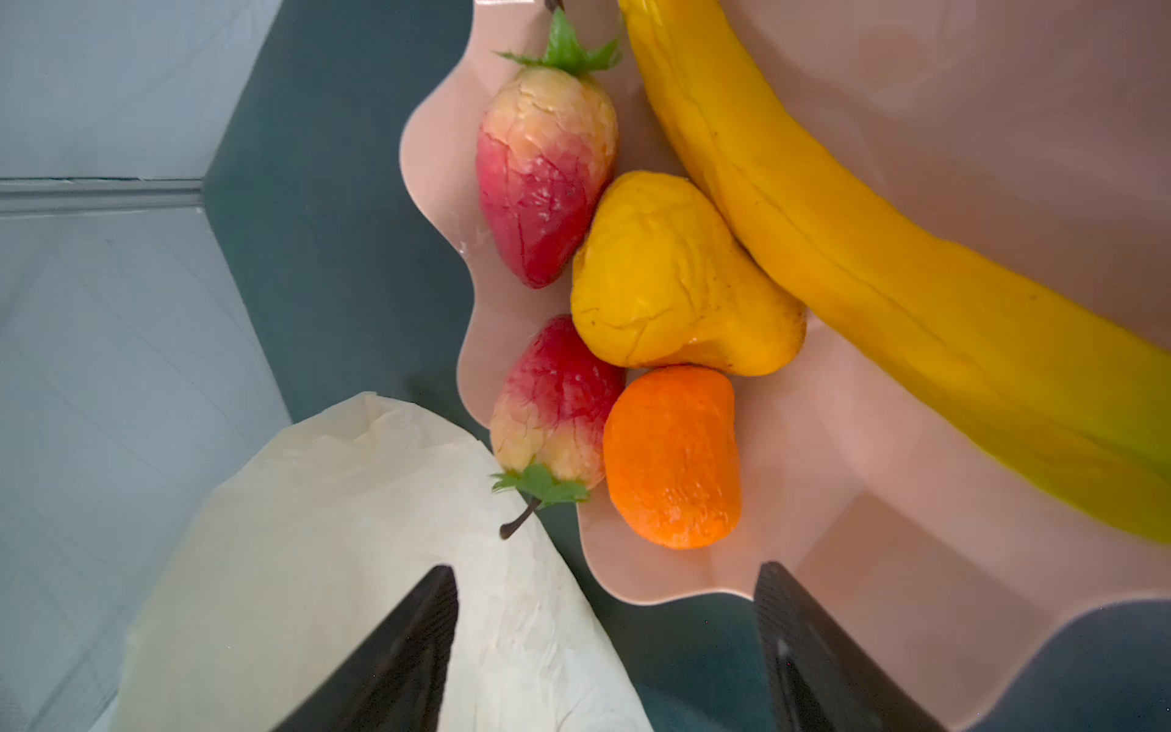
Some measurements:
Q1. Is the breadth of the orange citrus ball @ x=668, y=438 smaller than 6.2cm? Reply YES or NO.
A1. YES

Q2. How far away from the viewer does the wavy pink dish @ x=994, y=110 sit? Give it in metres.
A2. approx. 0.10m

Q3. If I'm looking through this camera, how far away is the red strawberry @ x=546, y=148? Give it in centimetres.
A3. approx. 13cm

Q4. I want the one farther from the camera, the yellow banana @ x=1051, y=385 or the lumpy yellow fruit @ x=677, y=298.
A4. the lumpy yellow fruit

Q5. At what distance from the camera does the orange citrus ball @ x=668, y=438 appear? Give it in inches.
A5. approx. 5in

